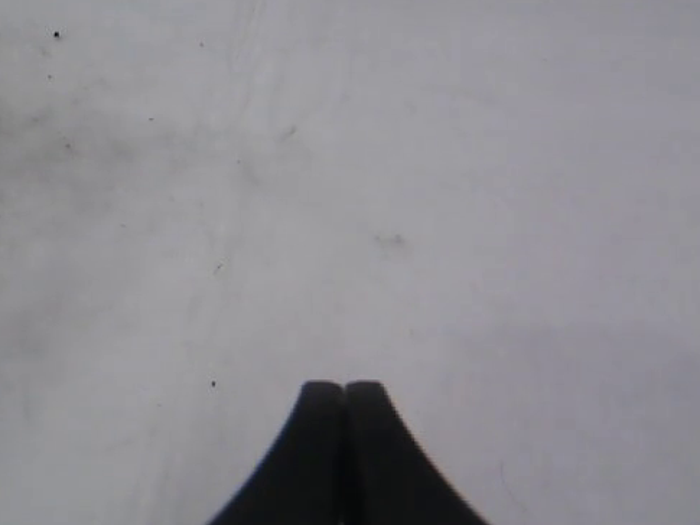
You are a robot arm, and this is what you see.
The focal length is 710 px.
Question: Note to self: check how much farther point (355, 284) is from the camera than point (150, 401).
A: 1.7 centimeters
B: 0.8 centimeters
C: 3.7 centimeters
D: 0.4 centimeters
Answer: C

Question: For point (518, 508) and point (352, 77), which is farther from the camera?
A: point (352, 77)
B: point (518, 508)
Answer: A

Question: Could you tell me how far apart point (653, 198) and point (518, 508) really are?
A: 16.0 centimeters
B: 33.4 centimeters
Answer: A

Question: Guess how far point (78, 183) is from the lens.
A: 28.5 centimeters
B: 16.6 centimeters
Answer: A

